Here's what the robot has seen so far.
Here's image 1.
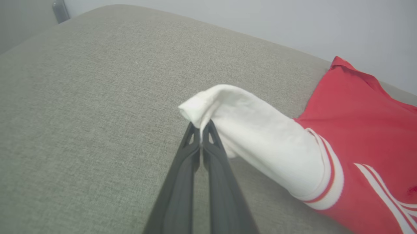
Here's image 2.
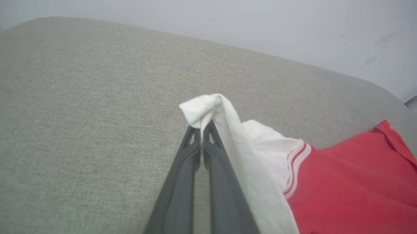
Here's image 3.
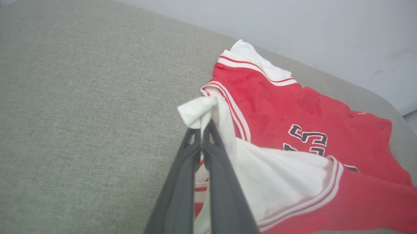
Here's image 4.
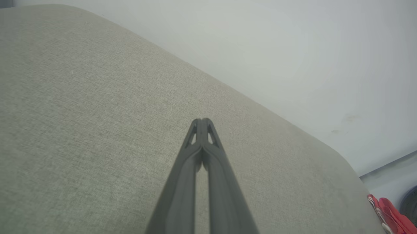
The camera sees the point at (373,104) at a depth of 66.9cm.
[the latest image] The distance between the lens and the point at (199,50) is 59.6cm.
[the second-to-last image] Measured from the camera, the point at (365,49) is 55.9cm away.
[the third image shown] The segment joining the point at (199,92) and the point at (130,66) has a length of 10.5cm.
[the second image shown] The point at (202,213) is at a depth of 15.0cm.
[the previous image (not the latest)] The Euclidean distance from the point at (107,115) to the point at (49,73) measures 9.4cm.
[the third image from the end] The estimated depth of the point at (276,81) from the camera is 32.6cm.
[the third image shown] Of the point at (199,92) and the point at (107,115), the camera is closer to the point at (107,115).
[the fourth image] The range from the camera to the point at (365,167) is 91.6cm.
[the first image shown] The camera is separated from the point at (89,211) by 11.6cm.
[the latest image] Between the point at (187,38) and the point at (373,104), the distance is 83.7cm.
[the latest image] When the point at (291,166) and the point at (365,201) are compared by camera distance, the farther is the point at (365,201).
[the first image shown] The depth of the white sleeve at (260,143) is 11.0cm.
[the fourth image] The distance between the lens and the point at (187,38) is 57.6cm.
